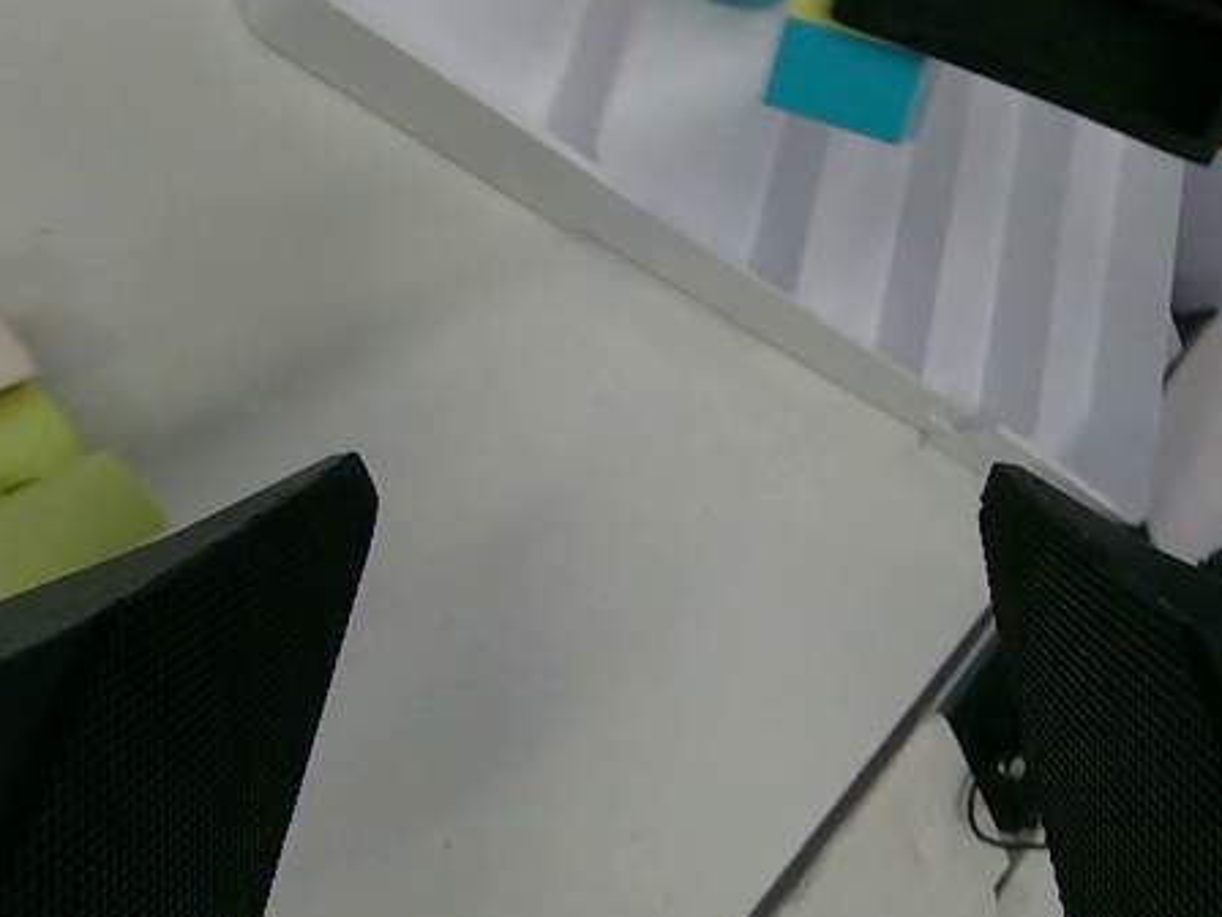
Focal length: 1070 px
- The white tray at (x=975, y=277) stays put; to reach it, must the teal brick at (x=860, y=85) move farther from the camera or closer to it?
= farther
- Image question: is the teal brick at (x=860, y=85) up or down from the white tray at (x=975, y=277)?
= up
- Does the teal brick at (x=860, y=85) come in narrower than 50 mm?
= yes
